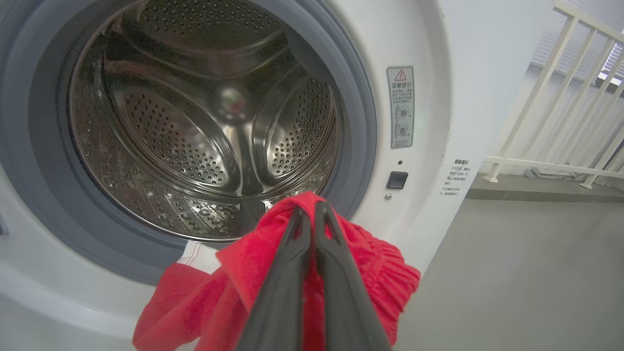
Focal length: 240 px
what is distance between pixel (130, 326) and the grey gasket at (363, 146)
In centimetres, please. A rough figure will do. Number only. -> 35
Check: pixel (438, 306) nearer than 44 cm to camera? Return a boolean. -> False
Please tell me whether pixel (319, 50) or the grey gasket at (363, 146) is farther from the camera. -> grey gasket at (363, 146)
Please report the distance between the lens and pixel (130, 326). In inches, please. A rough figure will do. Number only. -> 11
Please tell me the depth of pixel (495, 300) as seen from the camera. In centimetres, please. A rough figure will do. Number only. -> 70
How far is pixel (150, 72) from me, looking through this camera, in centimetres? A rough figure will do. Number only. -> 45
